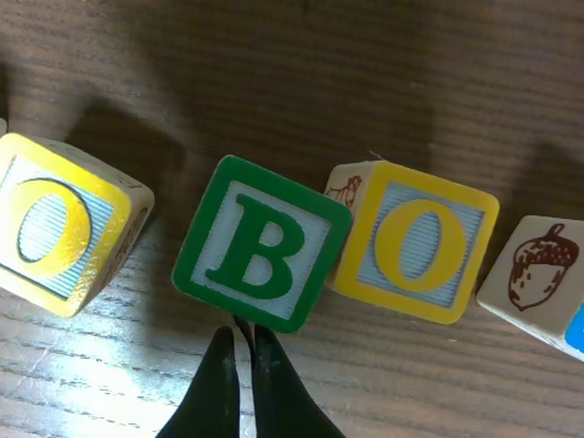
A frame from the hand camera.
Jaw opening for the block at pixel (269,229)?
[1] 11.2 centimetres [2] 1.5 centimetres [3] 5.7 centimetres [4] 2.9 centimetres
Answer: [4] 2.9 centimetres
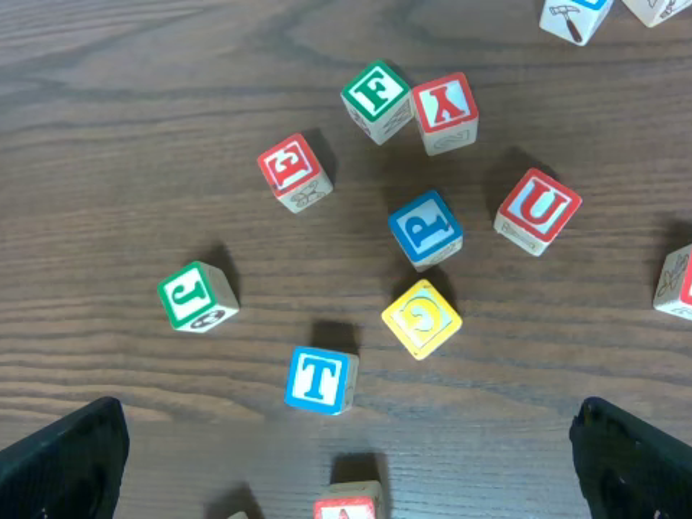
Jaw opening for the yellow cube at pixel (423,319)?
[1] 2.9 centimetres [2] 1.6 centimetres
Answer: [1] 2.9 centimetres
